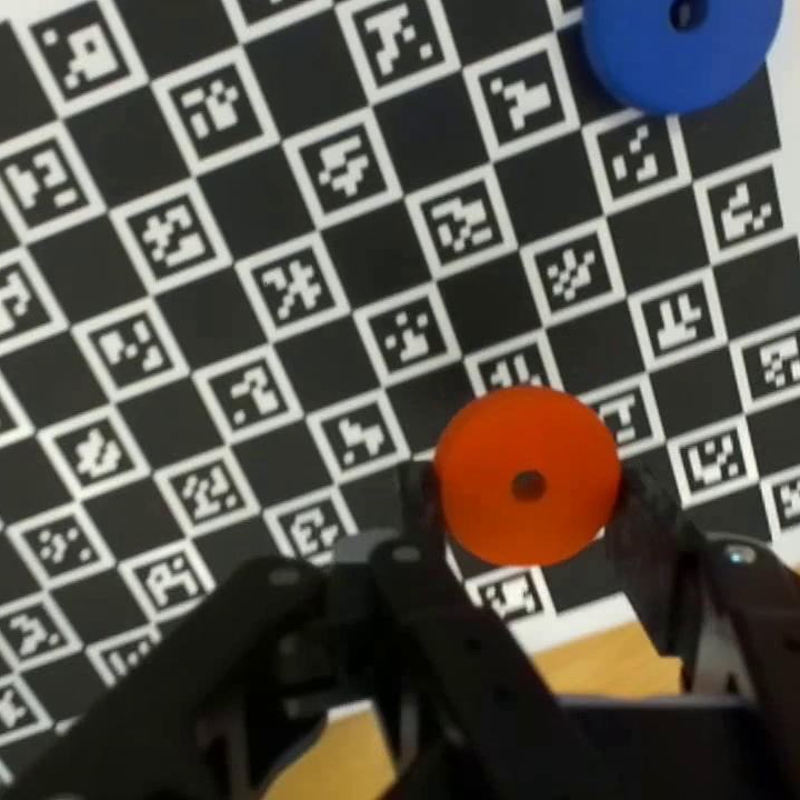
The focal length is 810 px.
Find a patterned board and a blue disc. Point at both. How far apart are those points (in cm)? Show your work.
Patterned board: pixel (120, 253), depth ≈ 17.7 cm
Blue disc: pixel (678, 51), depth ≈ 15.8 cm
Gap across the image ≈ 12.0 cm
Depth gap = 17.7 - 15.8 = 1.9 cm
Straight-line distance = √(gap across the image² + depth gap²) = √(12.0² + 1.9²) = 12.1 cm
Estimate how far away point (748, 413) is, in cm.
20.1
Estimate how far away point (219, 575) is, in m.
0.210
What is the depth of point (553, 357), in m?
0.192
